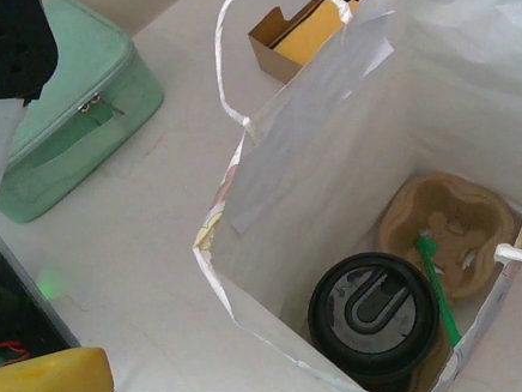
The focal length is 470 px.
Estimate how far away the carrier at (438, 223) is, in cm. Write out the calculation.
Actual size ≈ 10.4 cm
Endpoints: (395, 194), (494, 260)
Size in pixels = √((494 - 395)² + (260 - 194)²) = 119 px
Distance = focal length × actual size / size in pixels = 470 × 10.4 / 119 = 41.1 cm
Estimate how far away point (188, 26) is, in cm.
69.2
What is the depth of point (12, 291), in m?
0.487
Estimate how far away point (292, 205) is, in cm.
29.2
